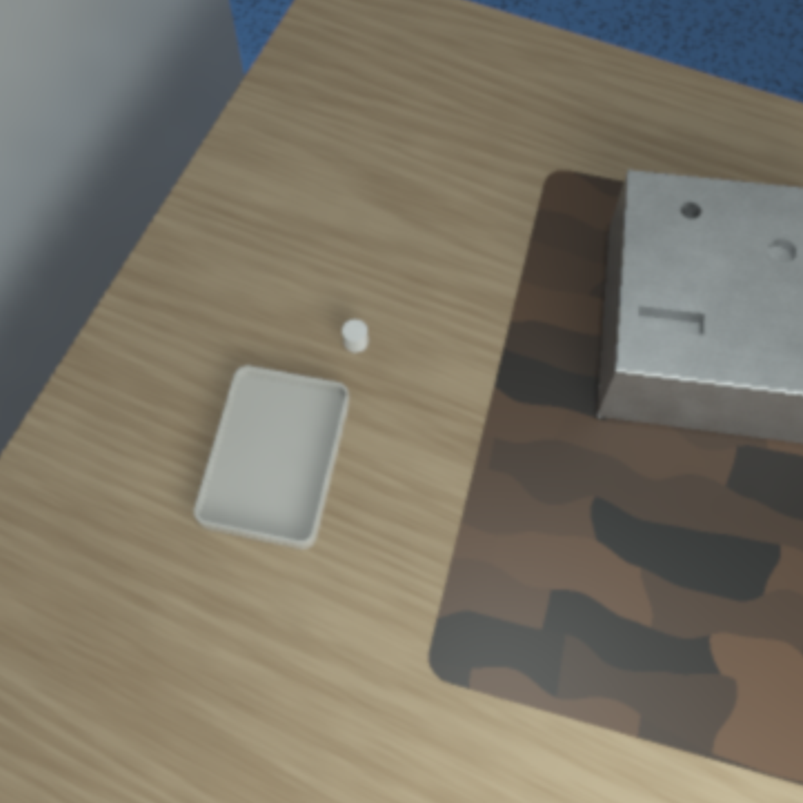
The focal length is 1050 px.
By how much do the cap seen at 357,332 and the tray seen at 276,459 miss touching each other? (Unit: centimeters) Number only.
3

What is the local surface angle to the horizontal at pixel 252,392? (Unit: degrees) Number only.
1

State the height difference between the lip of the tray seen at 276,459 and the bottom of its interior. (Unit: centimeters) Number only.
1

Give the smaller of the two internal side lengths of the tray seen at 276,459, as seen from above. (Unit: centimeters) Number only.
7

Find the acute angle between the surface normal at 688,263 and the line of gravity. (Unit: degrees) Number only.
0

